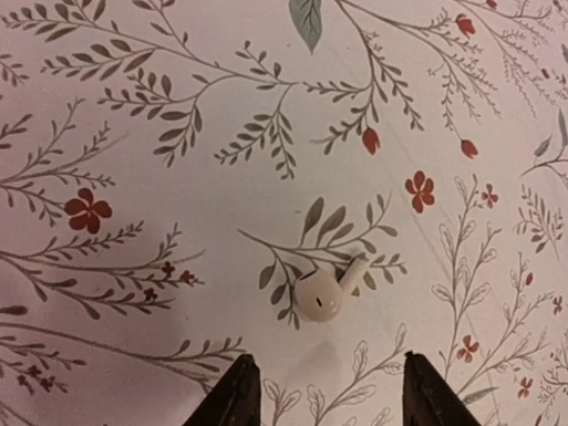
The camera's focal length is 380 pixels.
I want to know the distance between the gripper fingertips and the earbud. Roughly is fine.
Something like 4 cm.

